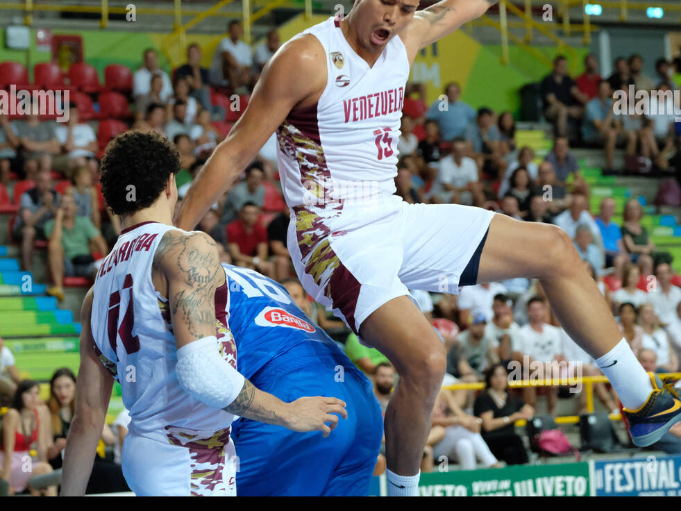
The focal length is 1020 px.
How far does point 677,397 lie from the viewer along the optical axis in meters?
3.65

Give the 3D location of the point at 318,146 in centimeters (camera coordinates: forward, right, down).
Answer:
(356, -8, -38)

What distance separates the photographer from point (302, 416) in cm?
280

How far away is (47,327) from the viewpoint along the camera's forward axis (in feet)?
28.4

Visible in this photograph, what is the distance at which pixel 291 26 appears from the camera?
486 inches

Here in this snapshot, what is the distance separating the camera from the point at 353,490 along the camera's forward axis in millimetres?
3137

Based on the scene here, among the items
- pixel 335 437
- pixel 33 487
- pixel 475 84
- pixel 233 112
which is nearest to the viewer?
pixel 335 437

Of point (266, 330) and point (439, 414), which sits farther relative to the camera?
point (439, 414)

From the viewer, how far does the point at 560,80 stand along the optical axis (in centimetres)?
1256

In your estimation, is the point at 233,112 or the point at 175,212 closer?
the point at 175,212

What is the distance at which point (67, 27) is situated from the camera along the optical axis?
11601mm

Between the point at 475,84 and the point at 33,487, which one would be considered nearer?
the point at 33,487

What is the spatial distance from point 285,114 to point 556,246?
1.05 m

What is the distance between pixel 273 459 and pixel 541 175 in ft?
25.9

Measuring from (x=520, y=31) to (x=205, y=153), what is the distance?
22.0ft

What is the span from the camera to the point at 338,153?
356cm

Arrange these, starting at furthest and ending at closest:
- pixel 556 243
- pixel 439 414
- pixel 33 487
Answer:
1. pixel 439 414
2. pixel 33 487
3. pixel 556 243

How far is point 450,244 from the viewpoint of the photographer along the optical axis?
11.6 ft

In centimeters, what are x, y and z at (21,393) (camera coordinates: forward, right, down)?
(691, -216, 93)

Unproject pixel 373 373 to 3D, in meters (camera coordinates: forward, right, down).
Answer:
(7.59, 0.25, 0.87)

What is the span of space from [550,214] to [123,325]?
7747mm

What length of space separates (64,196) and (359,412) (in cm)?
621

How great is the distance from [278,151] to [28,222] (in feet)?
18.7
